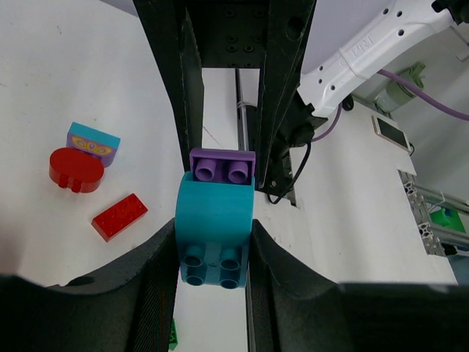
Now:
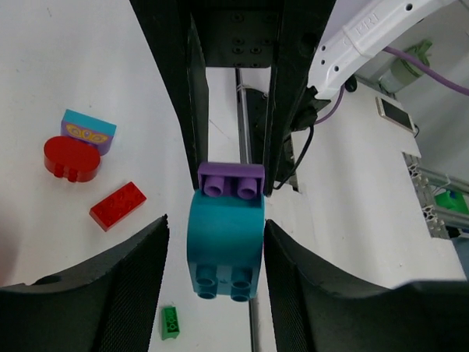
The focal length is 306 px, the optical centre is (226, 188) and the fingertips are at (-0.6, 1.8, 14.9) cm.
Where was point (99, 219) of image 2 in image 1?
[101, 229]
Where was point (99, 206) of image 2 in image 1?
[101, 217]
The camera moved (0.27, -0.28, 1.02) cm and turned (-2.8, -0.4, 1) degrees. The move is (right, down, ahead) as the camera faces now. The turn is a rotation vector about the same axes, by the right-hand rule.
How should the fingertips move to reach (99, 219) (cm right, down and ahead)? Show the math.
Same point in image 1: (101, 229)
Lens distortion: small
Without the rotation = (101, 229) rotated by (2.8, 0.4, -1) degrees = (105, 216)
Parallax in x = 105 - 99 = 6 px, too small to triangulate
Estimated depth: about 36.3 cm
Right of the camera = (x - centre x) * depth / focal length = (99 - 226) * 36.3 / 306 = -15.1 cm
Down from the camera = (y - centre y) * depth / focal length = (219 - 188) * 36.3 / 306 = 3.7 cm
From the fingertips = (right, down, depth) - fingertips = (-15.1, 3.7, 36.3) - (-0.6, 1.8, 14.9) = (-14.5, 1.9, 21.4) cm
Between the fingers? no
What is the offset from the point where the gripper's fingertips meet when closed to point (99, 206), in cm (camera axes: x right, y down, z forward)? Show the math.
Same point in image 1: (101, 217)
Lens distortion: small
Without the rotation = (101, 217) rotated by (2.8, 0.4, -1) degrees = (104, 204)
Parallax in x = 104 - 99 = 5 px, too small to triangulate
Estimated depth: about 36.6 cm
Right of the camera: about -15.3 cm
Down from the camera: about 2.3 cm
From the fingertips = (right, down, depth) - fingertips = (-15.3, 2.3, 36.6) - (-0.6, 1.8, 14.9) = (-14.7, 0.5, 21.7) cm
Between the fingers? no
